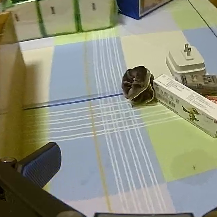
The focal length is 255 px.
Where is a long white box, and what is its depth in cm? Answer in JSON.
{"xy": [192, 110], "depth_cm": 36.9}
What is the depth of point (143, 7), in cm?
61.3
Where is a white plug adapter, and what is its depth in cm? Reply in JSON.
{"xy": [185, 62], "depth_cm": 45.0}
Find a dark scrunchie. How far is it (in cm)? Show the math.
Pixel: (137, 85)
Endpoints: (136, 66), (139, 105)
Apparent size = √((139 − 136)² + (105 − 66)²) = 39 px
True size ≈ 6.3 cm
Depth = focal length × true size ÷ apparent size = 255 × 6.3 ÷ 39 = 41.2 cm
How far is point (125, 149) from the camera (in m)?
0.346
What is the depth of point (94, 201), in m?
0.284
